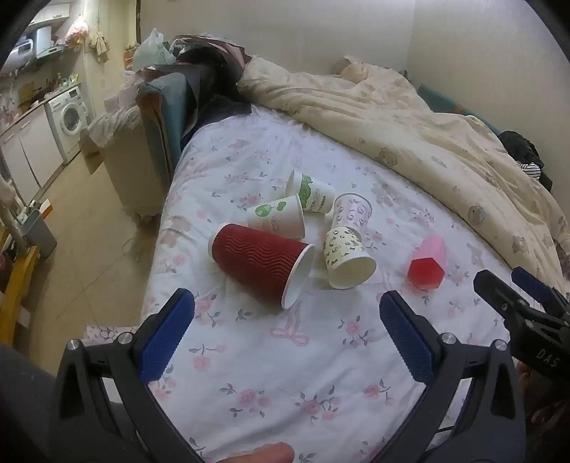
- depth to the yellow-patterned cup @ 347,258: 0.27 m
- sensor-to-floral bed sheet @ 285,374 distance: 0.21 m
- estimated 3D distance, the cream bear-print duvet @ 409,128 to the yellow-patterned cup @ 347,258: 0.71 m
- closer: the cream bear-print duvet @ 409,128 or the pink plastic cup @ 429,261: The pink plastic cup
